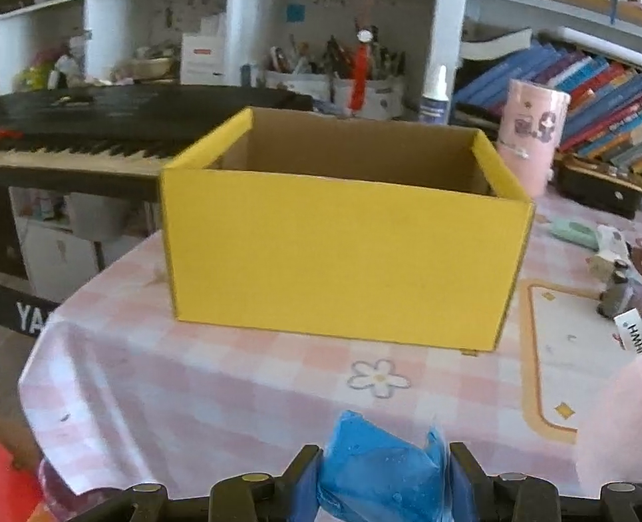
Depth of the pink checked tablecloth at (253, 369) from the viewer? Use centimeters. Maybe 31.5 cm.
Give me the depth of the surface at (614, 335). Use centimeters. About 36.6 cm.
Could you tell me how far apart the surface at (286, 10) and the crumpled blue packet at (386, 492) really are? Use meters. Around 1.132 m.
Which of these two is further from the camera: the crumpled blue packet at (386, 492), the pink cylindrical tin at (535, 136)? I'd go with the pink cylindrical tin.
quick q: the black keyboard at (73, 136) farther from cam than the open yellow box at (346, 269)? yes
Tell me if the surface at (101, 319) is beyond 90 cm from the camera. no
